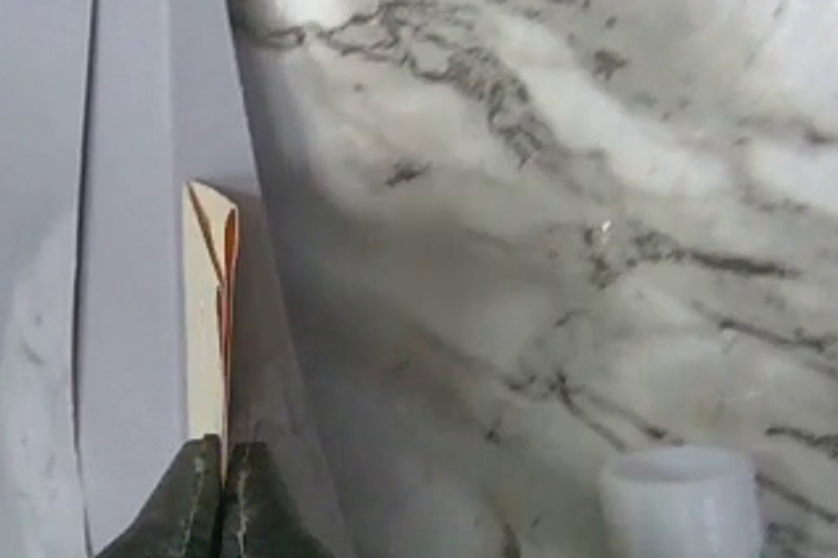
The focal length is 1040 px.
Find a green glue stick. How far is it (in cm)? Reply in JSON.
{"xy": [680, 509], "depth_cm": 13.2}
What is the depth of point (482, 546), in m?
0.171
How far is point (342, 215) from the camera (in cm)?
17.6
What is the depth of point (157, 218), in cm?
20.2
